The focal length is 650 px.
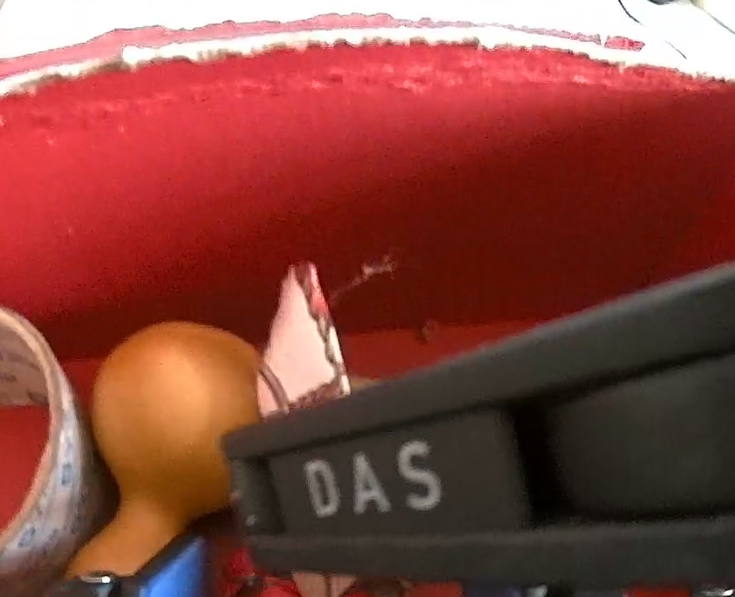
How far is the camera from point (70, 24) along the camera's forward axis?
0.337 m

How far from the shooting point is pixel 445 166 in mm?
168

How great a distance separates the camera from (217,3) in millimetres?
355

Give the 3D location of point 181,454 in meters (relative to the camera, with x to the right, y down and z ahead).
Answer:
(-0.046, 0.038, 0.153)

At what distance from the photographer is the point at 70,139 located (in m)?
0.134

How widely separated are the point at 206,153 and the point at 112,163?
0.89 inches

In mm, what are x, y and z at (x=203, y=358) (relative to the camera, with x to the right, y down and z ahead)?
(-41, 15, 161)

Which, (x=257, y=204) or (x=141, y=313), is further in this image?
(x=141, y=313)

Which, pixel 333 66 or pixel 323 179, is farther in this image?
pixel 323 179

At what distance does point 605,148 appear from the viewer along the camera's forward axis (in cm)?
17.0

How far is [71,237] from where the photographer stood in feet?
0.527

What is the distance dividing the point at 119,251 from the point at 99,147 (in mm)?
40

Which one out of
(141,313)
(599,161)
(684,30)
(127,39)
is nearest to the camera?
(127,39)

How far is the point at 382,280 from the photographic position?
0.207m

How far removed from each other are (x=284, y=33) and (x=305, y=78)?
1.2cm

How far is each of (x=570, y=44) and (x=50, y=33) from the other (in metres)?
0.318

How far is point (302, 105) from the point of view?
14.2 cm

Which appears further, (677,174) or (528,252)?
(528,252)

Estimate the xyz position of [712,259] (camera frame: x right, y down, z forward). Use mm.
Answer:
(116, -16, 198)

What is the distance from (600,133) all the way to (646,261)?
0.074 metres

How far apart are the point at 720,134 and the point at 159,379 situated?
172 millimetres

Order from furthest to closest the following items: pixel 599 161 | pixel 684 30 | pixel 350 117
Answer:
pixel 684 30
pixel 599 161
pixel 350 117

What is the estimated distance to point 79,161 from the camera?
0.459 feet
